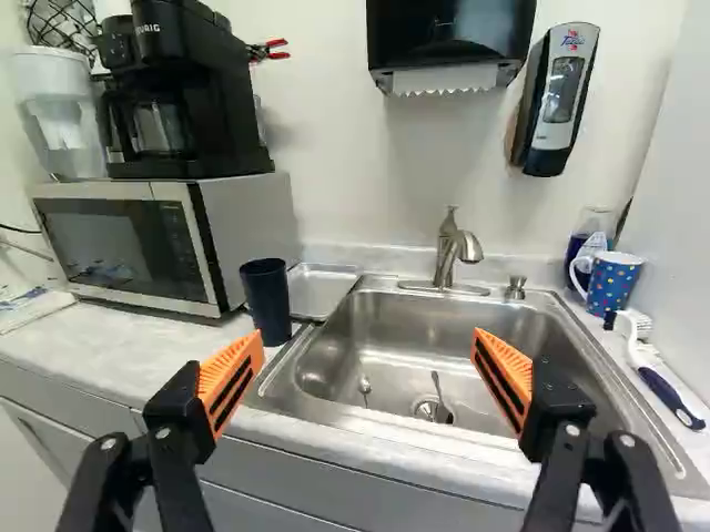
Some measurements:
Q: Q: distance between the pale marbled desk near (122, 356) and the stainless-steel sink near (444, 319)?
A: about 738 mm
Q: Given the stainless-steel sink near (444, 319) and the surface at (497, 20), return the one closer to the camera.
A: the surface at (497, 20)
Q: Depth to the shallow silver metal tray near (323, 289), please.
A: about 772 mm
